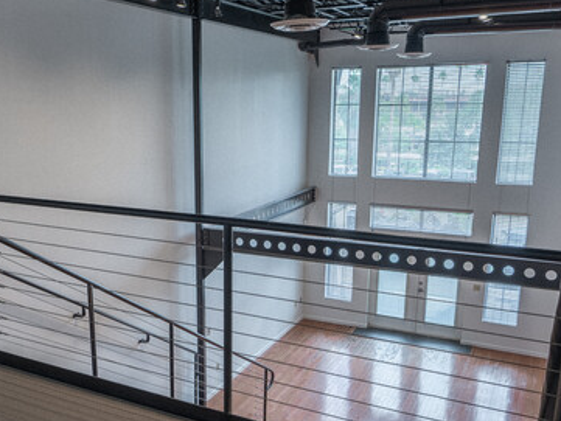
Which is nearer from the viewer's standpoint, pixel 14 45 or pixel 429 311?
pixel 14 45

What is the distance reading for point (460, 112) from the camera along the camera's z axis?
35.5ft

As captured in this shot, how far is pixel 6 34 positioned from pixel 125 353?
3552 mm

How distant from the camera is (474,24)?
8.83 m

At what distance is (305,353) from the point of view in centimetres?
1033

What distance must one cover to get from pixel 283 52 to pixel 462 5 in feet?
12.4

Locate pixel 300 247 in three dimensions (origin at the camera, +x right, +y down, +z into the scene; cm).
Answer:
(7, 16, 254)

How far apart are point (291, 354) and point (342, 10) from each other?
214 inches

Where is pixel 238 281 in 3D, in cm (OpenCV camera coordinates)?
(-68, 110, 925)

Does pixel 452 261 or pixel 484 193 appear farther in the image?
pixel 484 193

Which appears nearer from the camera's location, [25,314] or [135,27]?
[25,314]

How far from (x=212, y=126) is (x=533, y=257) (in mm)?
6489

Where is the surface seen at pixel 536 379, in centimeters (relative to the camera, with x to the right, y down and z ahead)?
(365, 250, 944)

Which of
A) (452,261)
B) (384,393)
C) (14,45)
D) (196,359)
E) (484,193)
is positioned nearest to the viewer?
(452,261)

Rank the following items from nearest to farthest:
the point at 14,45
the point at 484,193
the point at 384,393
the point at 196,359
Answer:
the point at 14,45 → the point at 196,359 → the point at 384,393 → the point at 484,193

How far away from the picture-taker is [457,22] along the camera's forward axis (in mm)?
8972

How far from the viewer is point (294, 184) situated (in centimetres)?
1132

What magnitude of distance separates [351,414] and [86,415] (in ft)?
20.7

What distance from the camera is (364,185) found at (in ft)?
37.7

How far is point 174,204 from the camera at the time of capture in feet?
24.2

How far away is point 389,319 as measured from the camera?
11212 mm

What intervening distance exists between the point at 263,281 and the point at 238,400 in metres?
2.03

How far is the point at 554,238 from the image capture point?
10.3 meters
